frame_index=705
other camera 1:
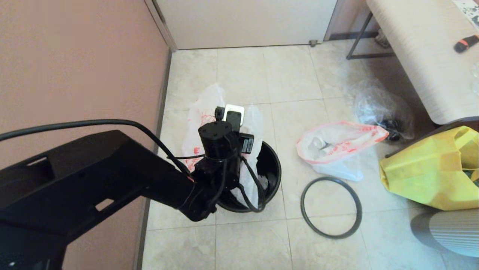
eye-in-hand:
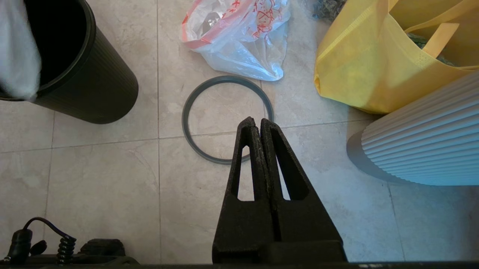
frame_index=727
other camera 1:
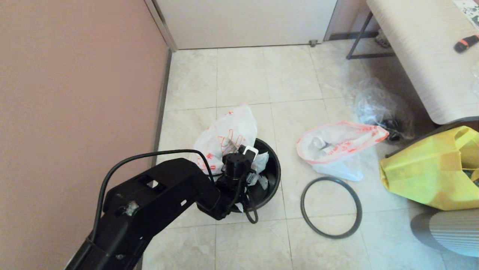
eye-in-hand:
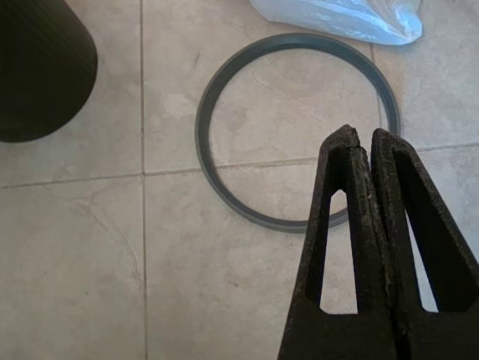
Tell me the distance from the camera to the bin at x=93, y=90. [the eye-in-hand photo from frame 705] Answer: approximately 50.7 cm
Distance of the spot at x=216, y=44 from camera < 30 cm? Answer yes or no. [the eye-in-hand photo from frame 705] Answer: no
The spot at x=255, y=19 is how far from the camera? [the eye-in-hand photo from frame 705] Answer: approximately 56.3 cm
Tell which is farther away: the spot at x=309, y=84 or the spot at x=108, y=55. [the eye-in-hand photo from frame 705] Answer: the spot at x=309, y=84
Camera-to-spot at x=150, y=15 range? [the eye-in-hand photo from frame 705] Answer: approximately 75.3 cm
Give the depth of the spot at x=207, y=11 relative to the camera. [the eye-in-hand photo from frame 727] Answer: approximately 72.8 cm
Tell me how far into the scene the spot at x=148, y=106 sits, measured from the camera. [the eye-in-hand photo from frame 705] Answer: approximately 69.5 cm
